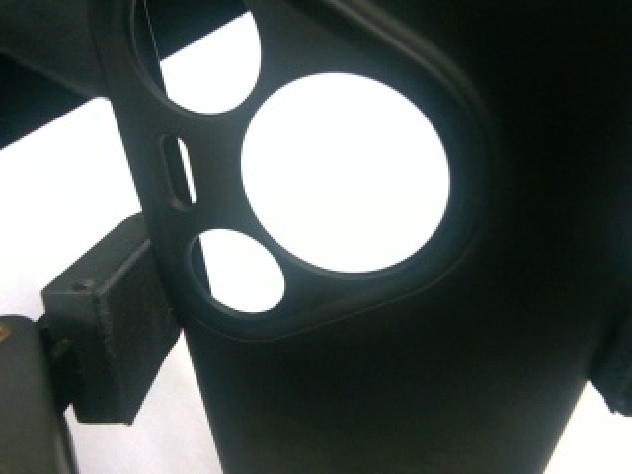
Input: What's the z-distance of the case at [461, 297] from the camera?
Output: 0.071 meters
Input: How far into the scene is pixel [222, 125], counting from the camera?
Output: 0.072 meters
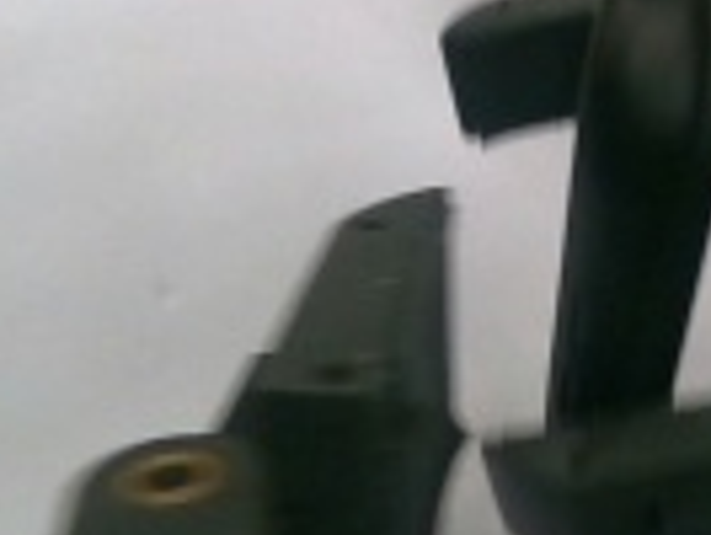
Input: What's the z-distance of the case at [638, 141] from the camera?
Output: 0.130 meters
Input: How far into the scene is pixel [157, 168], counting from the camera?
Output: 0.311 meters
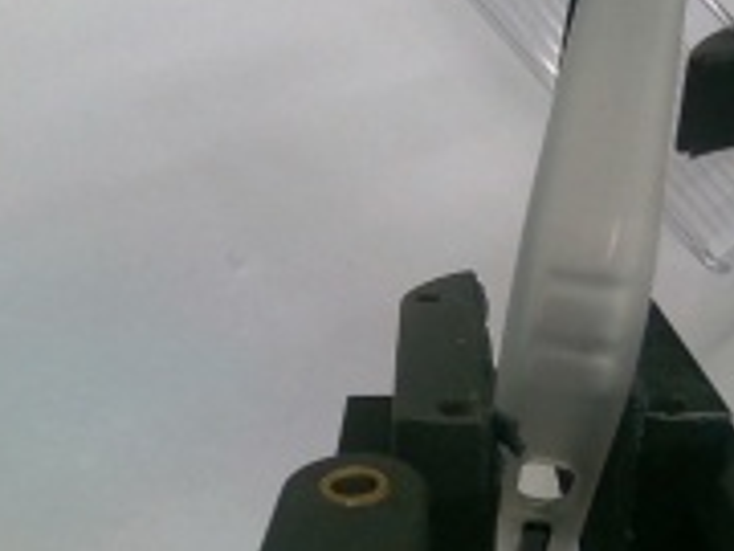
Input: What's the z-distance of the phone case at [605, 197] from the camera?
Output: 0.081 meters
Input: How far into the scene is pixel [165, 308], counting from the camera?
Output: 0.247 meters
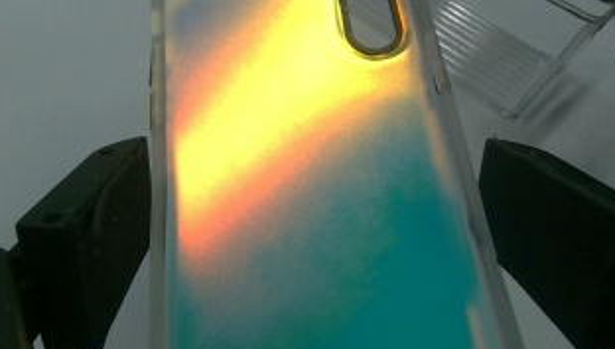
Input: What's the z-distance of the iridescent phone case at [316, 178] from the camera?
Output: 0.089 meters
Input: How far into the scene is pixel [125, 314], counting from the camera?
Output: 0.155 meters
